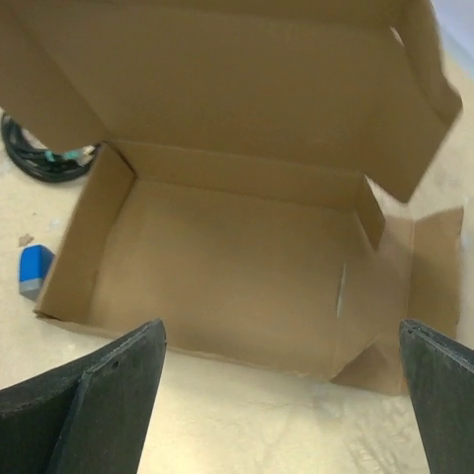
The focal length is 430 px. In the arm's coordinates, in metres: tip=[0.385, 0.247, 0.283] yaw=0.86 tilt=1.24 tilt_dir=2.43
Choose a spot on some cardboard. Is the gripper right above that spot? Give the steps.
Cardboard: at (255, 103)
Spot straight below the gripper: (289, 393)
Offset right in the picture ~ -0.024 m
Offset up in the picture ~ 0.192 m
Picture right, in the arm's axes = (cos(yaw), sin(yaw)) = (cos(0.86), sin(0.86)) = (0.652, 0.758)
Picture up, in the arm's axes = (-sin(yaw), cos(yaw)) = (-0.758, 0.652)
Move = offset right * picture right + offset up * picture up = -0.024 * (0.652, 0.758) + 0.192 * (-0.758, 0.652) = (-0.161, 0.107) m
New position = tip + move = (0.385, 0.247) + (-0.161, 0.107) = (0.224, 0.354) m
Distance to move = sqrt((-0.161)**2 + 0.107**2) = 0.193 m
Lined up (within 0.02 m)? 0.193 >= 0.02, so no
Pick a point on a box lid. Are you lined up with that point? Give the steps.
Box lid: at (276, 79)
Spot straight below the gripper: (289, 393)
Offset right in the picture ~ -0.007 m
Offset up in the picture ~ 0.186 m
Picture right, in the arm's axes = (cos(yaw), sin(yaw)) = (cos(0.86), sin(0.86)) = (0.652, 0.758)
Picture up, in the arm's axes = (-sin(yaw), cos(yaw)) = (-0.758, 0.652)
Move = offset right * picture right + offset up * picture up = -0.007 * (0.652, 0.758) + 0.186 * (-0.758, 0.652) = (-0.146, 0.116) m
New position = tip + move = (0.385, 0.247) + (-0.146, 0.116) = (0.239, 0.363) m
Distance to move = sqrt((-0.146)**2 + 0.116**2) = 0.186 m
Lined up (within 0.02 m)? 0.186 >= 0.02, so no
